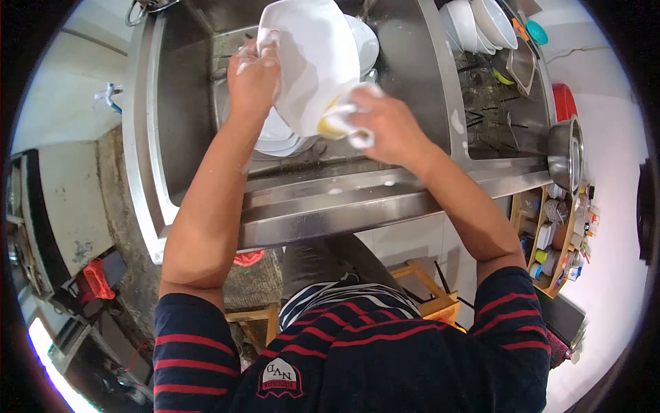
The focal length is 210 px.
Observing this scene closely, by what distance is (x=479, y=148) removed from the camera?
1.843ft

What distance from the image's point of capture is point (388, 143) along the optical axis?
254 mm

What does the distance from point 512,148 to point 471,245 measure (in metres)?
0.589

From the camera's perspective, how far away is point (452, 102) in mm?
308

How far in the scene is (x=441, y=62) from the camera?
283 mm

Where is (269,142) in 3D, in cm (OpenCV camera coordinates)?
(-14.4, -16.1, 46.2)

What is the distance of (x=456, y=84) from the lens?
0.977 ft

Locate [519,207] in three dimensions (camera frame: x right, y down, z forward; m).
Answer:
(1.858, -0.043, 1.467)

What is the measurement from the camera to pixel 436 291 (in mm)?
1104

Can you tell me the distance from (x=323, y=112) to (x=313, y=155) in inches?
10.14

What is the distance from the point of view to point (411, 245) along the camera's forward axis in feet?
4.871

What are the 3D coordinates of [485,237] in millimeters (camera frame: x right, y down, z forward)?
(231, 39, 254)

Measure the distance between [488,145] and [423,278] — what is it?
36.37 inches

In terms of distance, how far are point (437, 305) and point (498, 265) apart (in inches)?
36.59

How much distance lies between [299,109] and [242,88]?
4.02 inches

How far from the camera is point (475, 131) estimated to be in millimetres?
536

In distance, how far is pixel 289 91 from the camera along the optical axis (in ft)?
0.829
